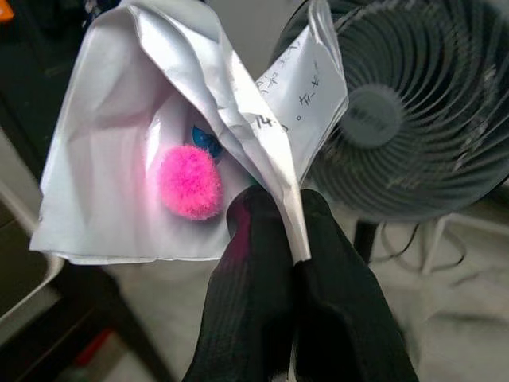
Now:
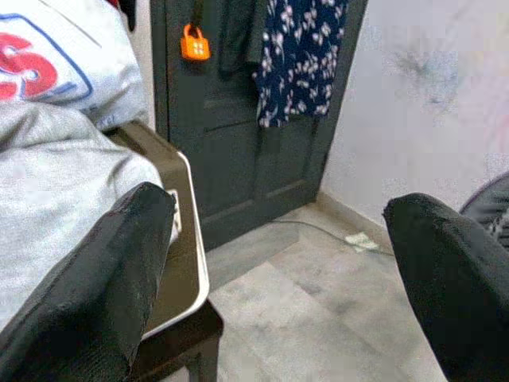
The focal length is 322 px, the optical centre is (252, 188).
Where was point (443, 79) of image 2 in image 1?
out of view
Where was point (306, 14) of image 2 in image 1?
out of view
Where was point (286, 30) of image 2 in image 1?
out of view
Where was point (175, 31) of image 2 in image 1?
out of view
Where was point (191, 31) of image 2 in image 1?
out of view
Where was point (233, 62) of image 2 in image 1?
[56, 16]
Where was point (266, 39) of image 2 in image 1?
out of view
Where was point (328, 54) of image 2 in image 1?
out of view
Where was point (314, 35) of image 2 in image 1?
out of view
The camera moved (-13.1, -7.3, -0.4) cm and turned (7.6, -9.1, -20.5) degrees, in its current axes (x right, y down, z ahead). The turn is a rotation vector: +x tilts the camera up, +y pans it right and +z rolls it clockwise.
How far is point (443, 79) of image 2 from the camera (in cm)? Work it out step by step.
Same point in image 1: out of view, so can't triangulate
Depth ≈ 99.2 cm
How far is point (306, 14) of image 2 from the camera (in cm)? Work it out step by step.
Same point in image 1: out of view, so can't triangulate
Depth ≈ 90.5 cm
